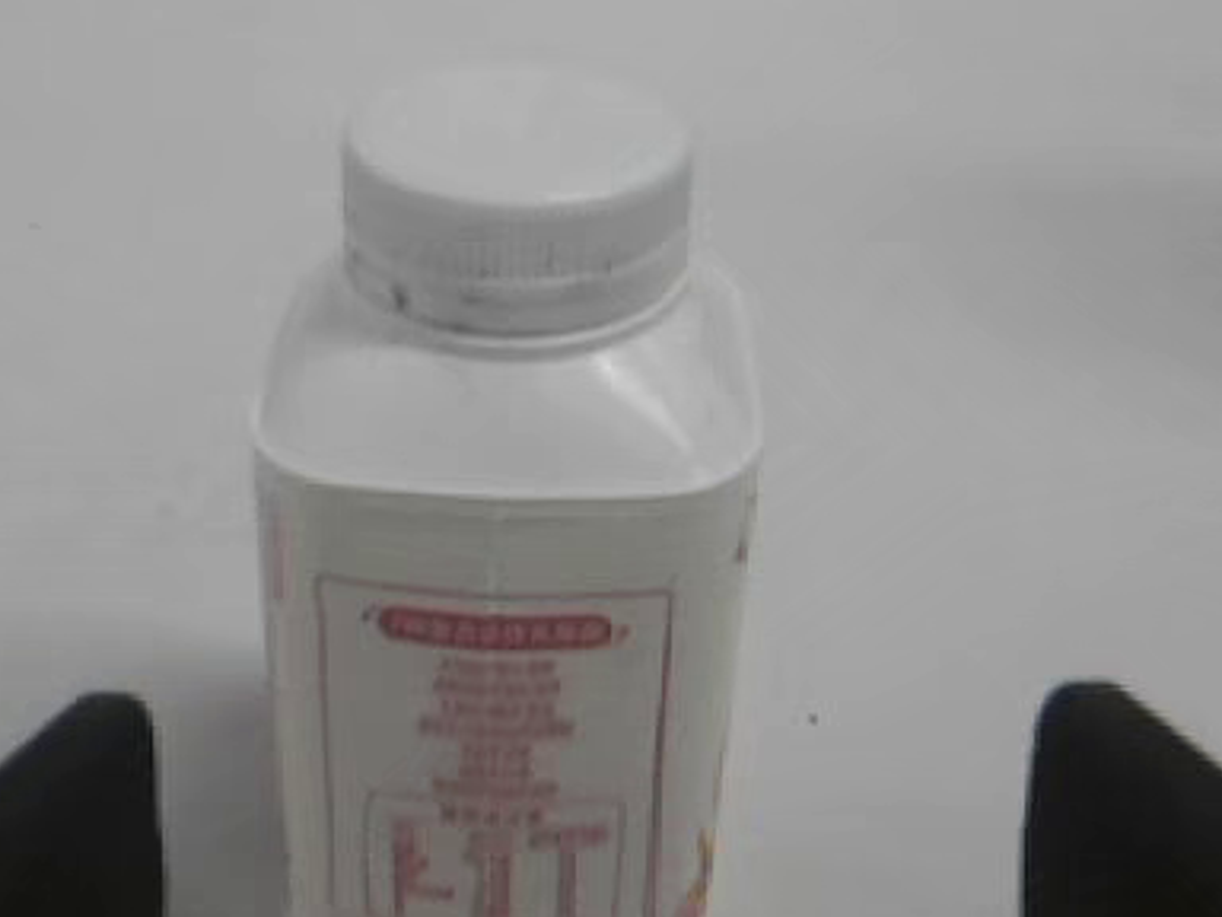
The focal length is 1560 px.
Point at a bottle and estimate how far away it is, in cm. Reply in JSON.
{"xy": [507, 412], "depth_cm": 17.8}
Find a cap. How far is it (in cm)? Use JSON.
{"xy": [513, 195], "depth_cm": 17.3}
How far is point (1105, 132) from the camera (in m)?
0.519
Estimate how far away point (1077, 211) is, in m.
0.466
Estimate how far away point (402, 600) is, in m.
0.182
